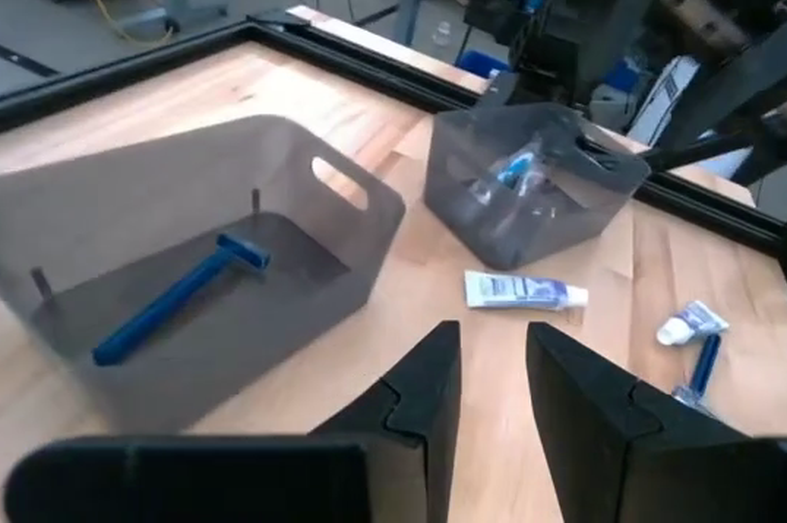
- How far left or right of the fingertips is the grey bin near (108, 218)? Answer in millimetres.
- left by 217 millimeters
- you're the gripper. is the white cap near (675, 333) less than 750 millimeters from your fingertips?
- yes
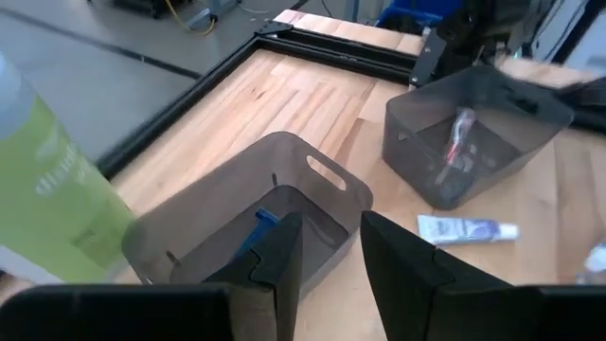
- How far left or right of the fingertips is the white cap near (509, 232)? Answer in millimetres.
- right by 211 millimeters
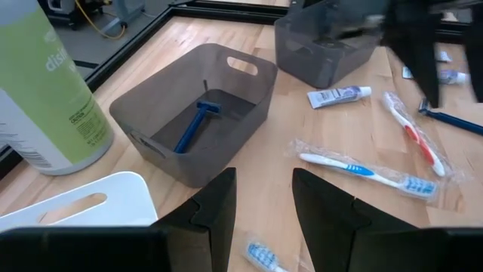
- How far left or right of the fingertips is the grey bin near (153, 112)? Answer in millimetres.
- left by 139 millimeters
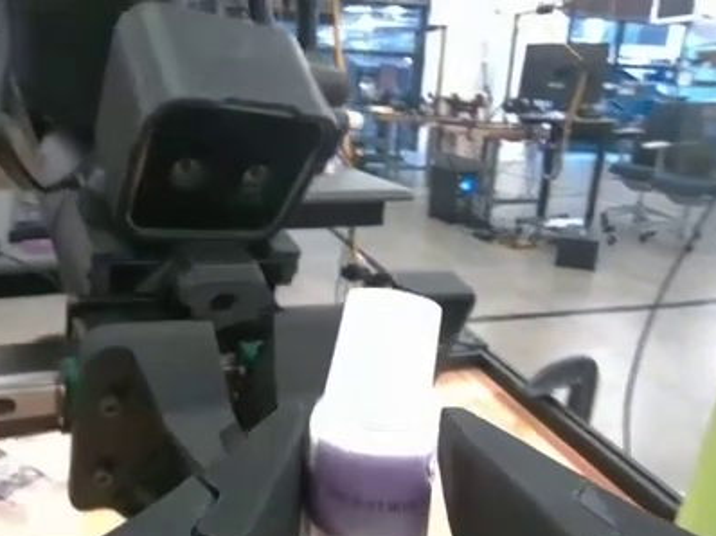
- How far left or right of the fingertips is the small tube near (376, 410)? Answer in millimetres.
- left by 3 millimeters
